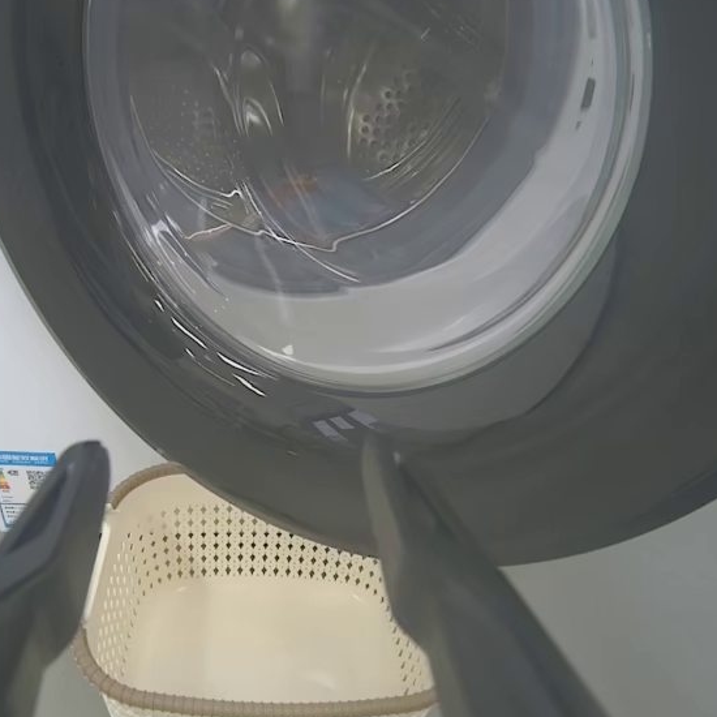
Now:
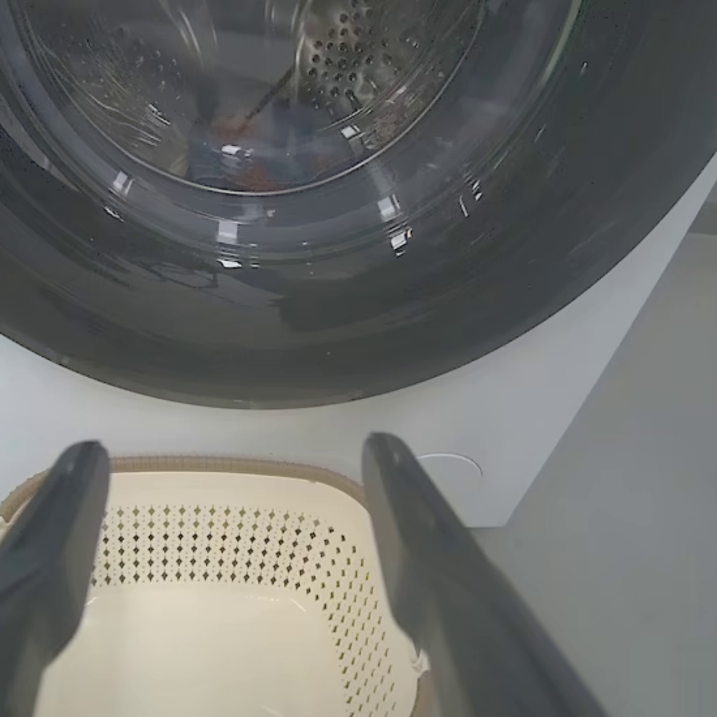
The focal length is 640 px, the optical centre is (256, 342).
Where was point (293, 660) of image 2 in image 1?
[355, 642]
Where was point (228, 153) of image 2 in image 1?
[291, 208]
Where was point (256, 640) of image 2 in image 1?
[321, 625]
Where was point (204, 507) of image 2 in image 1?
hidden
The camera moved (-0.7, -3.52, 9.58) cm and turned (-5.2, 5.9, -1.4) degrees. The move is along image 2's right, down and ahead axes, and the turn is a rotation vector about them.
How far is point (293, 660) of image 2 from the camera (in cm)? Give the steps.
Same point in image 1: (355, 642)
Lens distortion: small
Corrected for the turn = (355, 642) rotated by (5.2, -5.9, 1.4) degrees = (280, 573)
Disparity in y = 573 - 660 = -87 px
Pixels from centre = 573 - 342 = 231 px
Depth = (focal length · move down - pixels from centre · move ahead) / disparity = (640 · (-3.52) - 231 · 9.58) / (-87) = (-2252.8 - 2212.98) / (-87) = -4465.78 / (-87) = 51.3 cm
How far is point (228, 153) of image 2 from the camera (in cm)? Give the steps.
Same point in image 1: (291, 208)
Lens distortion: small
Corrected for the turn = (291, 208) rotated by (5.2, -5.9, 1.4) degrees = (229, 146)
Disparity in y = 146 - 153 = -7 px, too small to triangulate
Estimated depth ≈ 38.9 cm
